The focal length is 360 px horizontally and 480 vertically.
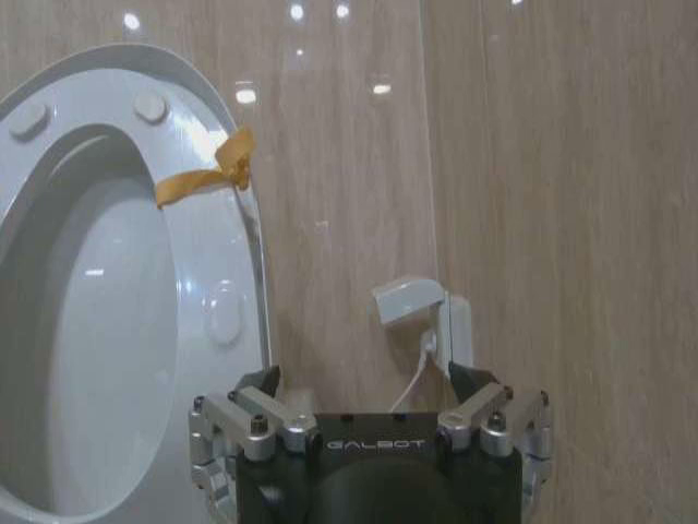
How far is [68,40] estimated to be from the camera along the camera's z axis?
684 mm

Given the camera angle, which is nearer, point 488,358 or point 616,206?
point 616,206

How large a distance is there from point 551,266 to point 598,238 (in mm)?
65

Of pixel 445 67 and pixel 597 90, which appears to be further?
pixel 445 67

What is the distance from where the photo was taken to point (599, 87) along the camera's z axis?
1.028ft

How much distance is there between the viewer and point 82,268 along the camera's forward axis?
409mm

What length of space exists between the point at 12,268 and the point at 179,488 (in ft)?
0.842

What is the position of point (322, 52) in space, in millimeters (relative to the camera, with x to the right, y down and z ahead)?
(-61, -320, 703)

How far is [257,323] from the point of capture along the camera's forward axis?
33.0cm

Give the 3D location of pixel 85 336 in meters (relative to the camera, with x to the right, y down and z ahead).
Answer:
(-0.307, 0.062, 0.398)

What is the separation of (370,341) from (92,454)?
1.421 ft

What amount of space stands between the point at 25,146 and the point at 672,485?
2.139ft

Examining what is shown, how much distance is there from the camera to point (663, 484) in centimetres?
26.9

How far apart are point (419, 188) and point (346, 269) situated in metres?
0.185

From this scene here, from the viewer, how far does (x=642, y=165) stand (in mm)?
274

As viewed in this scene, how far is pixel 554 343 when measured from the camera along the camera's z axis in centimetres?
38.2

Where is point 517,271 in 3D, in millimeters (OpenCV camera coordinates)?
(210, 5, 445)

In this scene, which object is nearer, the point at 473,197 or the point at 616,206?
the point at 616,206

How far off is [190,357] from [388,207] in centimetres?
44.5

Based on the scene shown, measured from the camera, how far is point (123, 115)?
1.276ft

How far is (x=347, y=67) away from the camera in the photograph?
0.702 metres

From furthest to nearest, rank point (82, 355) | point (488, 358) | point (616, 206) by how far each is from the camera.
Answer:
point (488, 358) > point (82, 355) > point (616, 206)

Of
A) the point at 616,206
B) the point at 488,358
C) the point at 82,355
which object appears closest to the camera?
the point at 616,206
